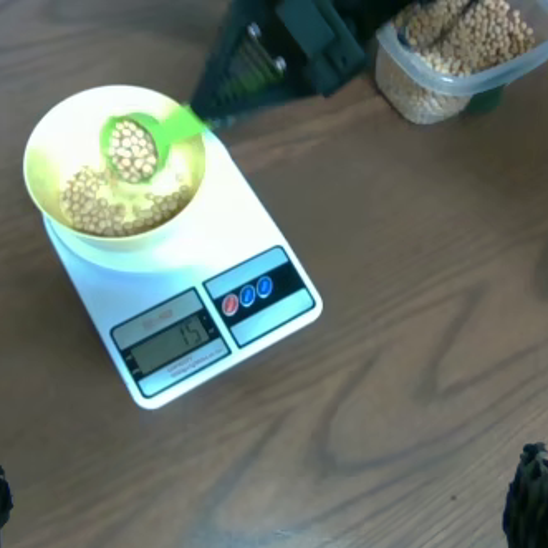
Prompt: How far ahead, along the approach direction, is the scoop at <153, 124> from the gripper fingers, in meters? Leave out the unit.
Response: 0.302

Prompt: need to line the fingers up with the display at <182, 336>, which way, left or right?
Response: left

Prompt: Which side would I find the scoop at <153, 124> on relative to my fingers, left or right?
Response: left

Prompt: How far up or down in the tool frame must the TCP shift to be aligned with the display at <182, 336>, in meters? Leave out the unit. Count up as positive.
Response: -0.117

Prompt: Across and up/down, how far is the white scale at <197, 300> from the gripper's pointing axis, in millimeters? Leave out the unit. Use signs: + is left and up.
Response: +46, -98

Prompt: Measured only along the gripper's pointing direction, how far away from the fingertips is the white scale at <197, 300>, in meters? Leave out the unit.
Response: 0.273

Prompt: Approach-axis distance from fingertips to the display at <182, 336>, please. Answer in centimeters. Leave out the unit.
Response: 25.4

